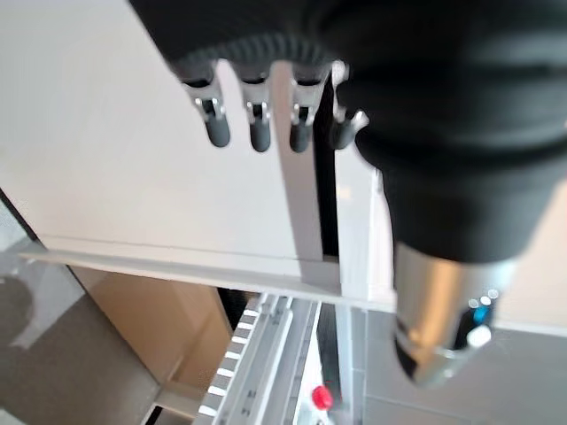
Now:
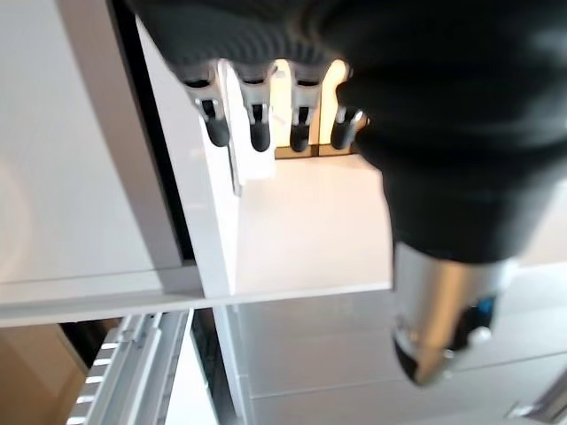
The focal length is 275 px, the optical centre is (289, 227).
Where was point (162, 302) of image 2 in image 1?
[299, 289]
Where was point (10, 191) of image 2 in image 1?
[199, 181]
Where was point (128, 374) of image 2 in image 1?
[265, 345]
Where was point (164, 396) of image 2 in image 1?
[296, 377]
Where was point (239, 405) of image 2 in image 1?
[348, 392]
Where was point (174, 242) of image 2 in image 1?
[320, 238]
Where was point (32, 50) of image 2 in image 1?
hidden
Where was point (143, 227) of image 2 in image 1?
[295, 221]
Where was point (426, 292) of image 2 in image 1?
on the gripper
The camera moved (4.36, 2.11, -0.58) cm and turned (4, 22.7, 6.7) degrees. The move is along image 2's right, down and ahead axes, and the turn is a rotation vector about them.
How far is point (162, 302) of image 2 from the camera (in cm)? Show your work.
Match in image 1: (299, 289)
Lens distortion: small
Without the rotation = (299, 289) rotated by (-4, -22.7, -6.7) degrees = (194, 319)
Shift in x = 194 - 162 = 32 px
Pixels from centre = 194 - 289 = -95 px
Depth = (focal length * move right - pixels from centre * move ahead) / shift = (275 * 4.36 - (-95) * (-0.58)) / 32 = (1199 - 55.1) / 32 = 1143.9 / 32 = 35.7 cm
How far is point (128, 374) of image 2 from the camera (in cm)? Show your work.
Match in image 1: (265, 345)
Lens distortion: small
Without the rotation = (265, 345) rotated by (-4, -22.7, -6.7) degrees = (160, 393)
Shift in x = 160 - 128 = 32 px
Pixels from centre = 160 - 289 = -129 px
Depth = (focal length * move right - pixels from centre * move ahead) / shift = (275 * 4.36 - (-129) * (-0.58)) / 32 = (1199 - 74.82) / 32 = 1124.18 / 32 = 35.1 cm
